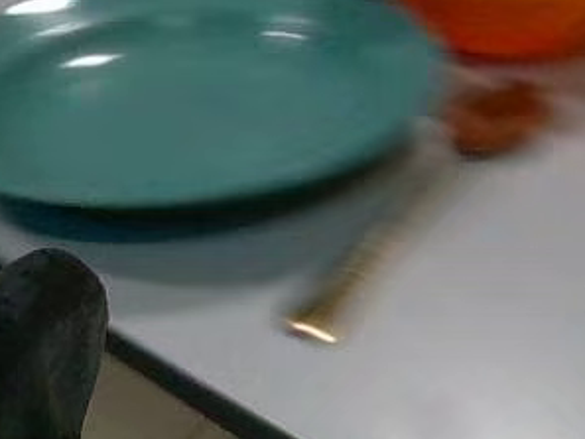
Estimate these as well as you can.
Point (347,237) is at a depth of 29.9 cm.
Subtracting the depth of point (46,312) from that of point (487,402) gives 15.2 cm.
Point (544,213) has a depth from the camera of 30.7 cm.
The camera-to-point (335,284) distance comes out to 27.9 cm.
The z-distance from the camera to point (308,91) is 37.1 cm.
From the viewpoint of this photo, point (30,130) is 36.2 cm away.
